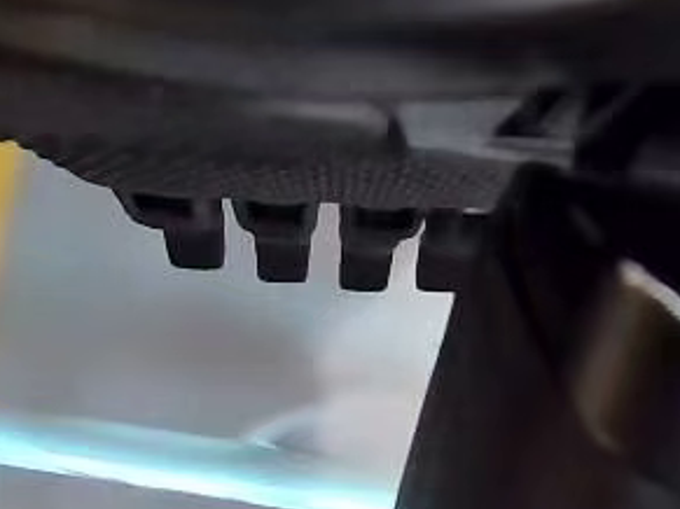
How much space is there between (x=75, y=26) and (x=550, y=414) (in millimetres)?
45

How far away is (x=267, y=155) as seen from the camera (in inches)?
2.91

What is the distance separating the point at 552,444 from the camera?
0.167ft

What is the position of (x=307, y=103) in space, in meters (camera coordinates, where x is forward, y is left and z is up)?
(0.059, 0.003, 0.012)

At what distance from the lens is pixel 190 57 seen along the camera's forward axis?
2.11 inches

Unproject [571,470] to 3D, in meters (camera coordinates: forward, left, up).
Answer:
(0.050, -0.017, -0.016)

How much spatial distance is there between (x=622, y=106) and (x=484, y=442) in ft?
0.097

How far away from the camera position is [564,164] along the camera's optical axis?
0.063m

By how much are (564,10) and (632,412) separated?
0.028 metres

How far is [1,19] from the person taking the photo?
52 millimetres

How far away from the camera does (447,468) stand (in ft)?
0.199

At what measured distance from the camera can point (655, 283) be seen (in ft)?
0.151

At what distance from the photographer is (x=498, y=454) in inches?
2.17

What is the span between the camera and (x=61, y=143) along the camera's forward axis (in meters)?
0.073

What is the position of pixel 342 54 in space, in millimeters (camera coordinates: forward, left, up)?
(52, 0, 14)

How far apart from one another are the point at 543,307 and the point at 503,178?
0.029 meters
